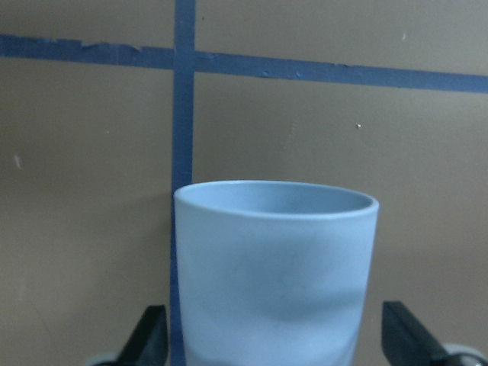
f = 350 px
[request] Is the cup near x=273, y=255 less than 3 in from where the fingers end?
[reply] yep
